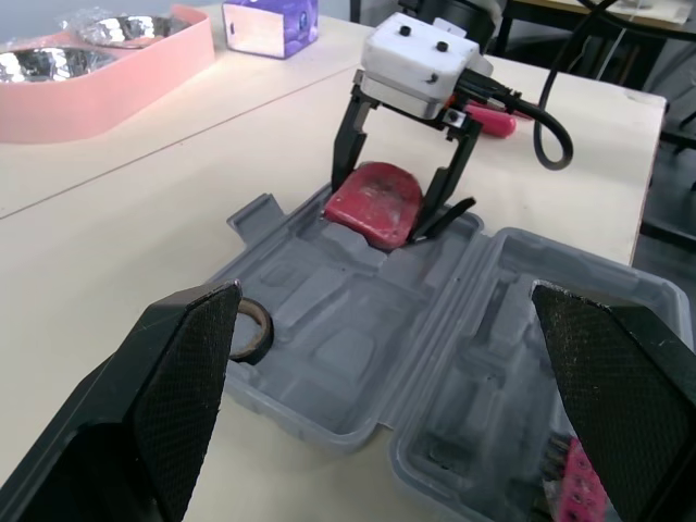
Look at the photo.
Q: Range to the black tape roll at x=249, y=330?
A: 22.9 cm
Q: Which one is closer up, the surface at x=405, y=451 or the surface at x=189, y=121?
A: the surface at x=405, y=451
Q: I'd like to know the distance between the surface at x=176, y=42 and the black tape roll at x=249, y=330.
A: 40.6 cm
Q: Estimate the distance that separates the surface at x=623, y=376 and the surface at x=483, y=273.
A: 20.1 cm
Q: Tell me if the surface at x=371, y=44 is beyond 40 cm from the camera.
A: no
Q: Is it the surface at x=176, y=42 or the surface at x=623, y=376 that's farther from the camera?
A: the surface at x=176, y=42
Q: Tell me the distance from the camera to the surface at x=331, y=165.
A: 38.4 cm
